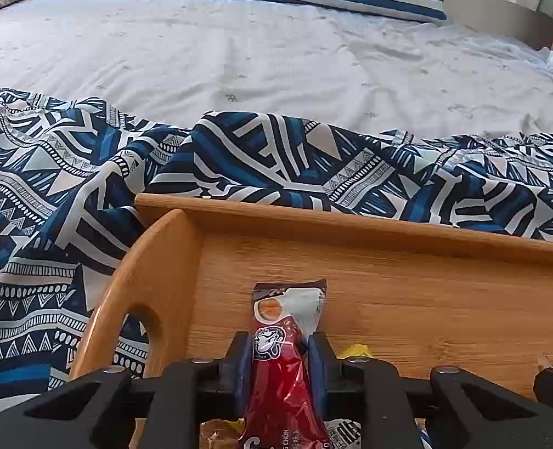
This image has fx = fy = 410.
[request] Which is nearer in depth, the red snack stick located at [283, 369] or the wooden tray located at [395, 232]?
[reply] That would be the red snack stick.
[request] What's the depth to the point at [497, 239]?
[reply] Depth: 24.5 centimetres.
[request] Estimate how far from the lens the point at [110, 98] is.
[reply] Estimated at 38.1 centimetres.
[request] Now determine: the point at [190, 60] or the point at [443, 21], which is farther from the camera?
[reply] The point at [443, 21] sits farther back.
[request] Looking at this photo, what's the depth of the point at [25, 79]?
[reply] The point at [25, 79] sits about 42.7 centimetres away.
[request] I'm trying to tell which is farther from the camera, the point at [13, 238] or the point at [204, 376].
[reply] The point at [13, 238] is deeper.
